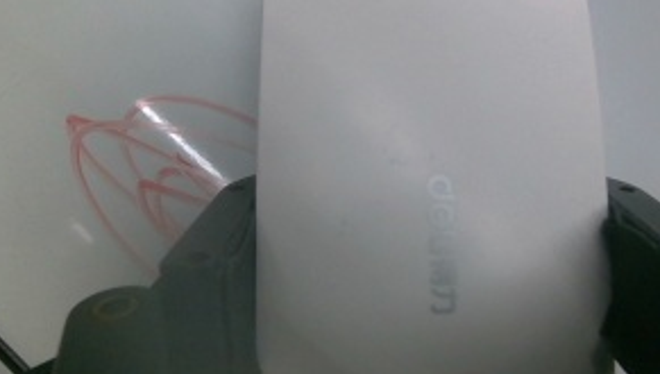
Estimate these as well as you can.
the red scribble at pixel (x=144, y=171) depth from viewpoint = 11.3 cm
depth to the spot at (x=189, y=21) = 11.6 cm
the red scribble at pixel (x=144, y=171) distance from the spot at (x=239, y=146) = 2.1 cm
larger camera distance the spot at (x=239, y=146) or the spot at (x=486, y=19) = the spot at (x=239, y=146)
